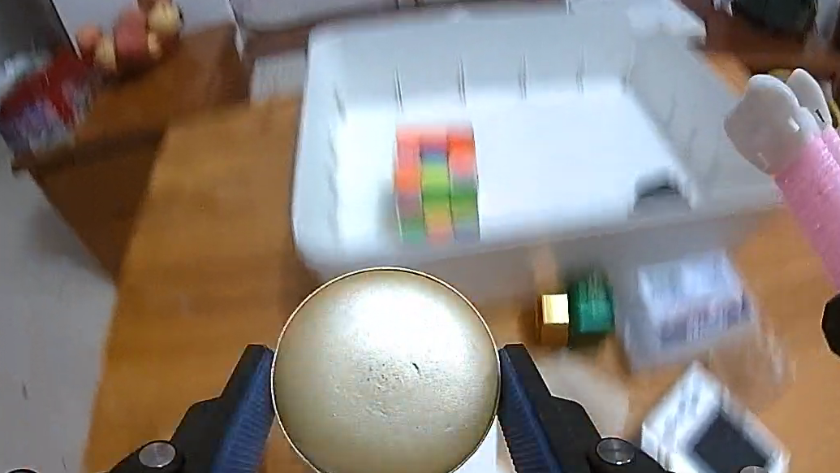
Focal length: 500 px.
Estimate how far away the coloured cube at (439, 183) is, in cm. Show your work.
Physical size ≈ 5.2 cm
Edge pixels: (393, 186), (477, 182)
Size in pixels = √((477 - 393)² + (186 - 182)²) = 84 px
Depth = focal length · physical size / size in pixels = 500 · 5.2 / 84 = 31.0 cm
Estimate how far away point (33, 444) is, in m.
0.92
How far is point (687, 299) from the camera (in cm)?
24.8
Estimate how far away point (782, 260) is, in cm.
28.6
